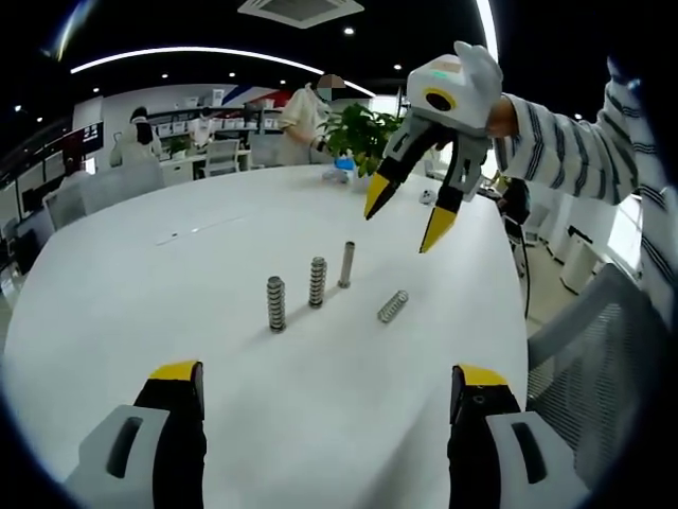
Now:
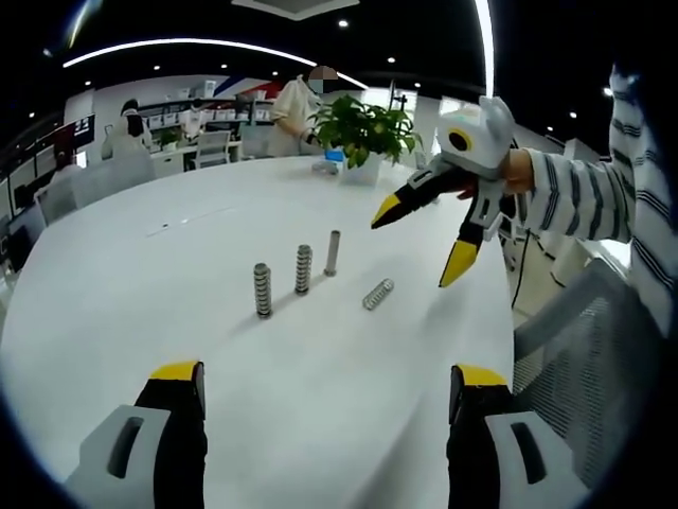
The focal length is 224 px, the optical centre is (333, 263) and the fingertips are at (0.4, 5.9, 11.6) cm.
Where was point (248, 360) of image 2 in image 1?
[260, 375]
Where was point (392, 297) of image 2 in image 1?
[407, 309]
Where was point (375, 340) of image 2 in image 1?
[390, 354]
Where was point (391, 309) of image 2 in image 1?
[406, 321]
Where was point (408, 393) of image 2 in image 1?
[415, 402]
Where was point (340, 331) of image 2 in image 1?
[355, 345]
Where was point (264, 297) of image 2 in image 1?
[277, 311]
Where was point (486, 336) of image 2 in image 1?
[500, 346]
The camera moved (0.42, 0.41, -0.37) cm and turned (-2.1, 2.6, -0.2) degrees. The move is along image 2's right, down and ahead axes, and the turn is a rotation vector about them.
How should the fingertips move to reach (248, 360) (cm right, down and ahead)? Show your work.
Same point in image 1: (260, 375)
Lens distortion: too large to triangulate
Depth ≈ 16.9 cm
Right of the camera ≈ -7.2 cm
Down from the camera ≈ 8.2 cm
Offset = (right, down, depth) - fingertips = (-7.2, 8.2, 16.9) - (0.4, 5.9, 11.6) = (-7.6, 2.3, 5.3) cm
Would closing now pinch that exact spot? no
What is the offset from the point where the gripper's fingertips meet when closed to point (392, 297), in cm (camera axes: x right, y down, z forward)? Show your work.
Same point in image 1: (407, 309)
Lens distortion: small
Corrected for the turn = (407, 309) rotated by (2.1, -2.6, 0.2) degrees = (395, 300)
Shift in x = 395 - 392 = 3 px, too small to triangulate
Depth ≈ 26.6 cm
Right of the camera ≈ 7.3 cm
Down from the camera ≈ 4.2 cm
Offset = (right, down, depth) - fingertips = (7.3, 4.2, 26.6) - (0.4, 5.9, 11.6) = (6.9, -1.7, 15.0) cm
Would closing now pinch that exact spot? no
